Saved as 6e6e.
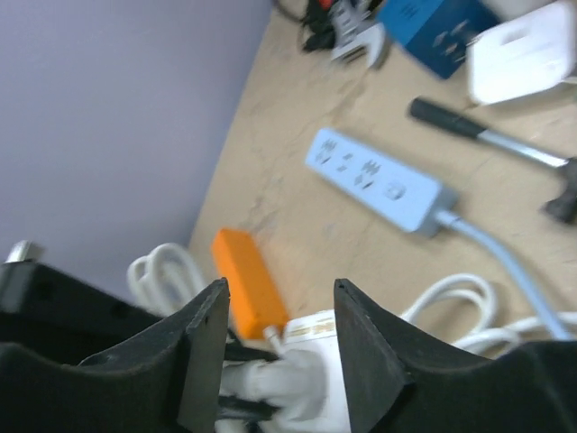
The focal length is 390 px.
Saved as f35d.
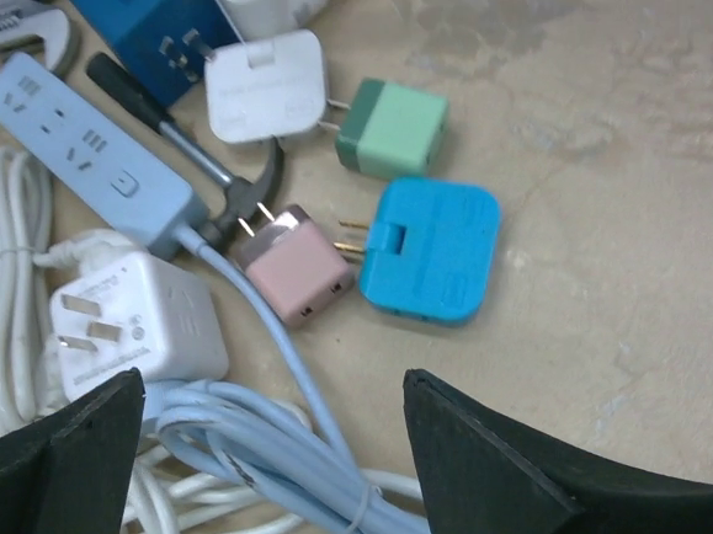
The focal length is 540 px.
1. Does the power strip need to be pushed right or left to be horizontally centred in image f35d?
right
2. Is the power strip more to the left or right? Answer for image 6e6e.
right
